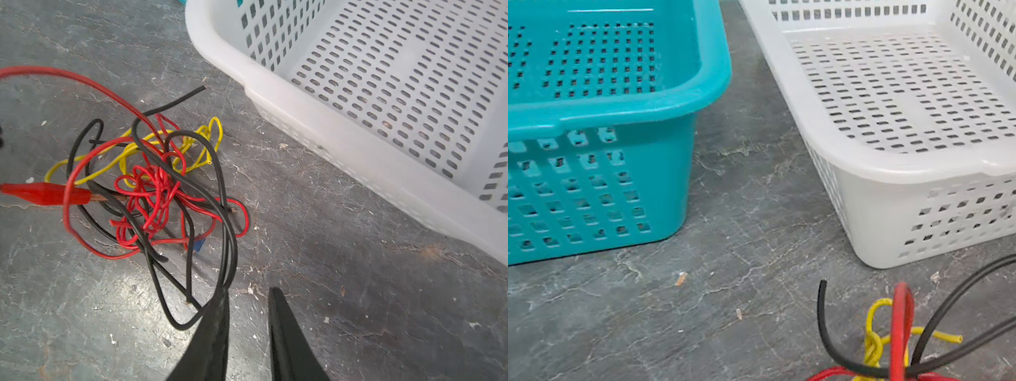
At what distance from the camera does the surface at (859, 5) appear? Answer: Around 0.469 m.
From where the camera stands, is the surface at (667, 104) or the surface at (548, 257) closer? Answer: The surface at (667, 104).
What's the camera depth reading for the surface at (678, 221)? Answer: Around 0.288 m.
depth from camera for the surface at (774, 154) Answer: Around 0.349 m.
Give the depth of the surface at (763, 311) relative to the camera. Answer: Around 0.258 m.
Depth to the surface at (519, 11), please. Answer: Around 0.491 m.
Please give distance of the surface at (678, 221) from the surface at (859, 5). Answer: Around 0.295 m.
